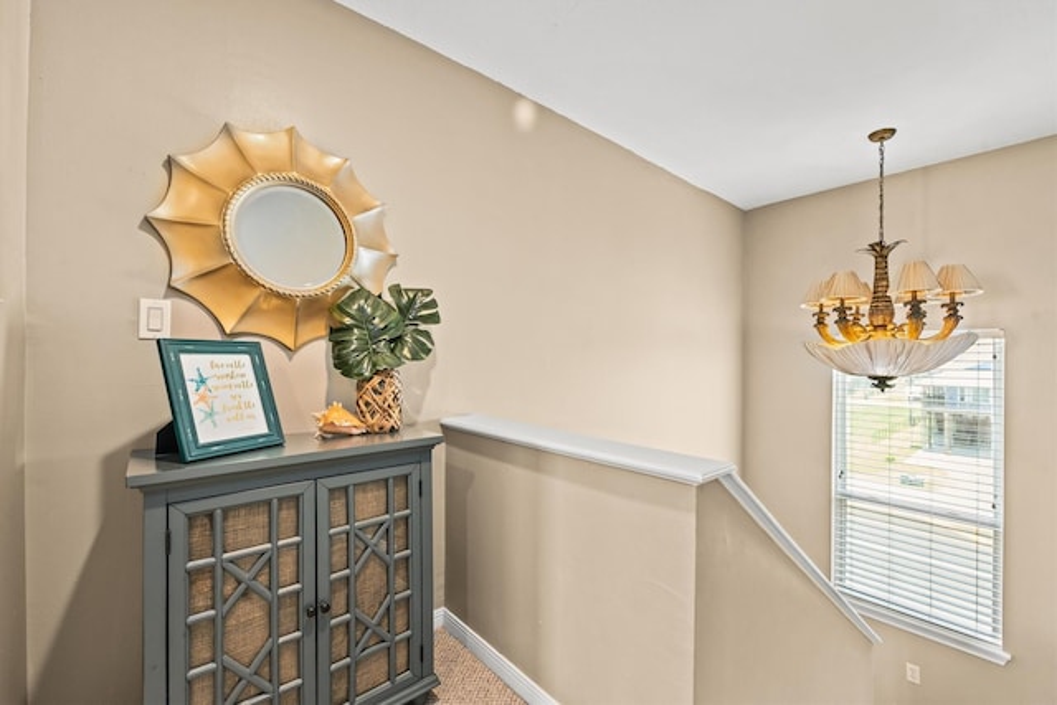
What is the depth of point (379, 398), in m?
1.609
